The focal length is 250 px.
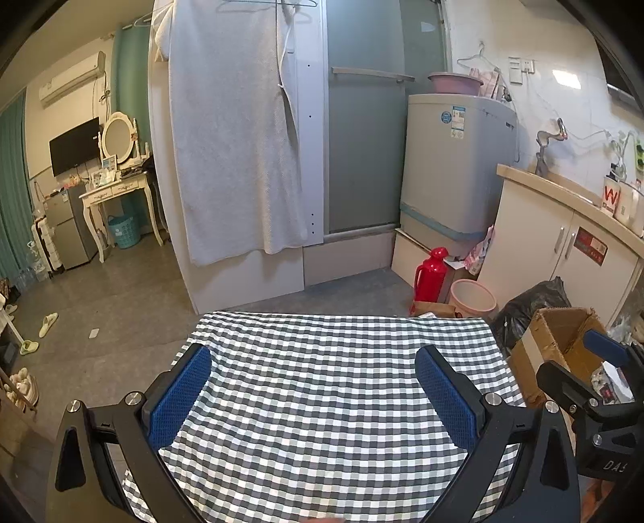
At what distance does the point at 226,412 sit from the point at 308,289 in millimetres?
1110

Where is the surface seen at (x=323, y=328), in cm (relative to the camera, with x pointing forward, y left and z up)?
(43.0, -1.9, -9.2)

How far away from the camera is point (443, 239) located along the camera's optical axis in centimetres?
106.3

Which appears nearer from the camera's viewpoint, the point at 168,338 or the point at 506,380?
the point at 506,380

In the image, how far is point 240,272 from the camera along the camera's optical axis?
3.864 feet

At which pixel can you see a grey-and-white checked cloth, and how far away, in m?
(322,382), 0.345 m

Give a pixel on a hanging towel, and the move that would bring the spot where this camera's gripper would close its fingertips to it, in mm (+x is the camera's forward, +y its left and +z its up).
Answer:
[234,133], offset (679, 302, 585)

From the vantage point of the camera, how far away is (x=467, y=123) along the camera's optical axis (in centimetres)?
72.0

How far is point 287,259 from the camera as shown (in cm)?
124.6

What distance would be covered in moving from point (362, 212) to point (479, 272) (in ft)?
2.29

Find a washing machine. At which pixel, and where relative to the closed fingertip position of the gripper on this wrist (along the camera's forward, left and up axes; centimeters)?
(455,169), offset (74.2, -61.8, 49.6)

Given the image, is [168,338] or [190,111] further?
[168,338]

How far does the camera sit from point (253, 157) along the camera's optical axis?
89.2 centimetres

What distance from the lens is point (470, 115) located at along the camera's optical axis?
0.69 metres

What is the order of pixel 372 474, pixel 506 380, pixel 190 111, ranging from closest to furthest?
pixel 372 474
pixel 506 380
pixel 190 111

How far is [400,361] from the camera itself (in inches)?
14.32

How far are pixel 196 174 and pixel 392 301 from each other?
3.673 feet

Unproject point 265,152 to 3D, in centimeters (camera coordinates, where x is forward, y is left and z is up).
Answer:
(88.2, 18.4, 48.9)

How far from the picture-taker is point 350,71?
0.86 metres

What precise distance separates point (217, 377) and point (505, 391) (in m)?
0.46
